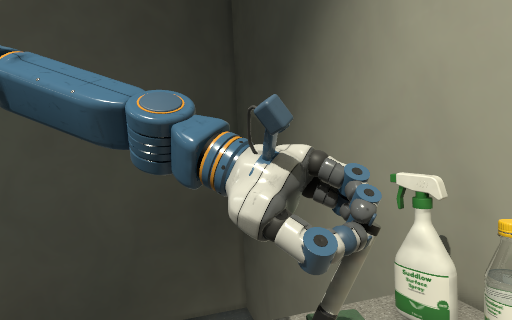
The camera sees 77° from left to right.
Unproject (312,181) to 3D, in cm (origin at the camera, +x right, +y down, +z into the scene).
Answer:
(5.5, 2.1, 31.7)

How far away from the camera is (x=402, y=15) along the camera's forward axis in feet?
2.530

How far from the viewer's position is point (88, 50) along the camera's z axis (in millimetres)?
2133

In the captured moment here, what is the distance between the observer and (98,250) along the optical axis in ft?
7.179

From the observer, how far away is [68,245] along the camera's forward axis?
84.08 inches

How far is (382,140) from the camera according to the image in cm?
86.7

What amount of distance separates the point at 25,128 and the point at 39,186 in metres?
0.376

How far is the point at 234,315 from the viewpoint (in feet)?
7.837

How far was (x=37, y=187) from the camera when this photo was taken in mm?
2075

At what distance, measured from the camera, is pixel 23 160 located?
6.719ft

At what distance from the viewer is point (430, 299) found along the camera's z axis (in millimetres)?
562

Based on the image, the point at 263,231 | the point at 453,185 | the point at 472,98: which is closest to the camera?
the point at 263,231

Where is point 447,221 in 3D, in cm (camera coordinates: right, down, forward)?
(40.3, 12.9, 68.3)

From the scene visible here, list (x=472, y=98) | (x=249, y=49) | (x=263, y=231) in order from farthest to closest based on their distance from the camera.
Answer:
(x=249, y=49), (x=472, y=98), (x=263, y=231)

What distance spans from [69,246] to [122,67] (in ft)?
4.069

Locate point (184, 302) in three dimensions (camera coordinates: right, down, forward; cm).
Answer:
(-52.1, 103.8, 236.3)

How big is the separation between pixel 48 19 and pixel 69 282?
1707 mm

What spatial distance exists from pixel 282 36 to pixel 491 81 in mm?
1054

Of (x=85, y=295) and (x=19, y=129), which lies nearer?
(x=19, y=129)

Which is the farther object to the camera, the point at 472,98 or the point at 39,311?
the point at 39,311

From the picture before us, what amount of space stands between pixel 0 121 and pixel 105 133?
219.7 cm

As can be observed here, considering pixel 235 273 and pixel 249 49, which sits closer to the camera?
pixel 249 49

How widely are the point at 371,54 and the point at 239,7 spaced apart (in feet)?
5.095
